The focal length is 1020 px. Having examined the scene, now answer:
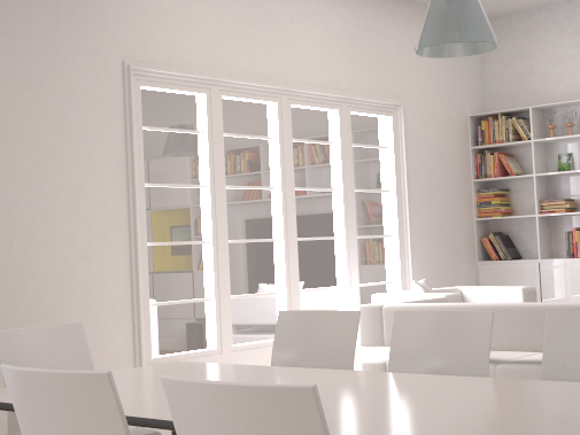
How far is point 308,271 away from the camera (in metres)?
8.22

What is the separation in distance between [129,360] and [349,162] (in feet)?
9.55

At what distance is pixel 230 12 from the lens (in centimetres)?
760

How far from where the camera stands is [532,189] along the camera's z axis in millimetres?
10126

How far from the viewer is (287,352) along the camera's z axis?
4.77 m

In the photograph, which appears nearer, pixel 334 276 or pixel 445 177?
pixel 334 276

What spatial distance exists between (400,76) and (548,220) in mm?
2086

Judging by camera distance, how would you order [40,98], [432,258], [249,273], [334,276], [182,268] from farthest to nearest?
[432,258] → [334,276] → [249,273] → [182,268] → [40,98]

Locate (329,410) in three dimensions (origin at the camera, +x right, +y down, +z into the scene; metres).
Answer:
(0.12, 0.58, 3.10)

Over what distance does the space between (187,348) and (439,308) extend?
1.97 m

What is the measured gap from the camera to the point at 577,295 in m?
9.54

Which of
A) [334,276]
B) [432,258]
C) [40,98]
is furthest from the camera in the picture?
[432,258]

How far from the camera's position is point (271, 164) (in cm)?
794

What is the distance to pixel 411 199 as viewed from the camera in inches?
369

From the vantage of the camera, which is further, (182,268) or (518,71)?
(518,71)

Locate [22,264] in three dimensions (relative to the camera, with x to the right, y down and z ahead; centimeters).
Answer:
(-160, 28, 604)

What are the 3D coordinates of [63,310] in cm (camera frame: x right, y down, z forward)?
(-140, 58, 626)

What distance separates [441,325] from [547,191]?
5989 millimetres

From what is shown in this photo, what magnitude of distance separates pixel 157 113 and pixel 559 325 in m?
3.81

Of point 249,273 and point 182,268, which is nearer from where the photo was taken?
point 182,268

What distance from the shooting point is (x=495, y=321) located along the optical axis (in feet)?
19.1

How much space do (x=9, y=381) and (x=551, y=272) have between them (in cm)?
758

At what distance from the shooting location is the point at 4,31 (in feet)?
19.8
